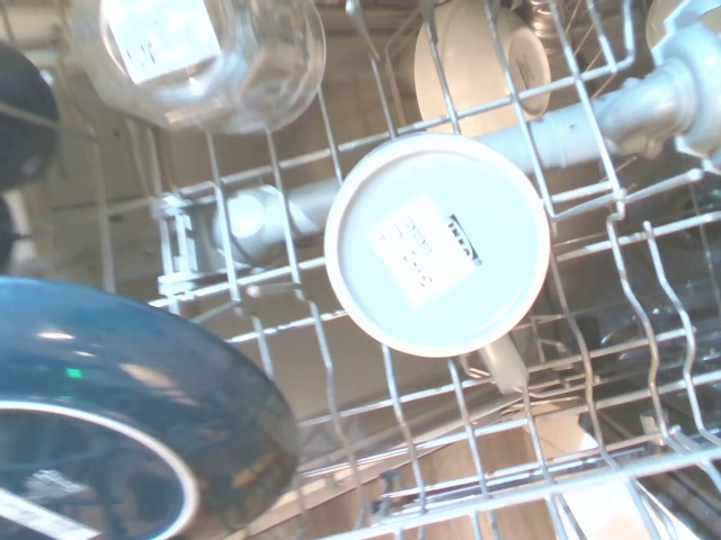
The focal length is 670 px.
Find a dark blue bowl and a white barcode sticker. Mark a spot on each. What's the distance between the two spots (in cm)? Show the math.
Dark blue bowl: at (143, 430), depth ≈ 25.7 cm
White barcode sticker: at (426, 259), depth ≈ 23.4 cm
Difference across the image ≈ 12.3 cm
Depth difference = 25.7 - 23.4 = 2.3 cm
Straight-line distance = √(difference across the image² + depth difference²) = √(12.3² + 2.3²) = 12.5 cm
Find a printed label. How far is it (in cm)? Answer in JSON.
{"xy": [18, 511], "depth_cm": 30.1}
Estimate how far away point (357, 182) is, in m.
0.230
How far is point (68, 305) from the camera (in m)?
0.242
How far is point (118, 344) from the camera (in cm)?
24.5
